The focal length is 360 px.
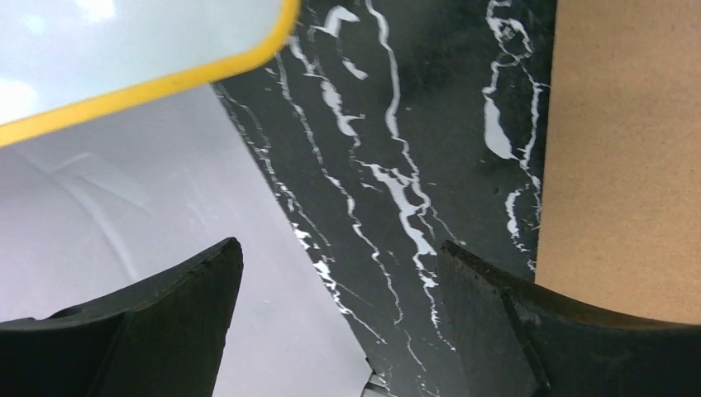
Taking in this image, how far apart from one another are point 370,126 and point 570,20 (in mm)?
85

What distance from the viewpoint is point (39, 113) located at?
10.8 cm

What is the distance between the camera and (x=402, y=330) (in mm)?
270

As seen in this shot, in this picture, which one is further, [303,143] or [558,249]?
[303,143]

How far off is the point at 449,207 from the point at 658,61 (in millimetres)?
93

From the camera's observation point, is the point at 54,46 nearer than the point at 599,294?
Yes

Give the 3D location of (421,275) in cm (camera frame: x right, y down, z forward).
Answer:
(4.7, 4.5, 21.8)

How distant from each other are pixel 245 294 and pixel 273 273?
2.8 cm

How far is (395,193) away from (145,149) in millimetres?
164

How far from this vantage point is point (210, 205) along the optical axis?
26.6cm

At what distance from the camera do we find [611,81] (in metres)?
0.11

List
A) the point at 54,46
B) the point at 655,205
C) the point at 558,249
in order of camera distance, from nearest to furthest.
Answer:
the point at 54,46, the point at 655,205, the point at 558,249

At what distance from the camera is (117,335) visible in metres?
0.07

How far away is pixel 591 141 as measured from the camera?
0.12 meters

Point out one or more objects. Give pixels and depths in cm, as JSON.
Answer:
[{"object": "black marbled tabletop", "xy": [398, 165], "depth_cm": 17.4}, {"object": "grey side wall", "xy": [125, 208], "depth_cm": 22.0}]

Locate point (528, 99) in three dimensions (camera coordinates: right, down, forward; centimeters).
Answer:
(6.6, -3.6, 12.6)

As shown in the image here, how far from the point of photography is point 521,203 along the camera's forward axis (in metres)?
0.15

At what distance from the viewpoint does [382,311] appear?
0.27 metres
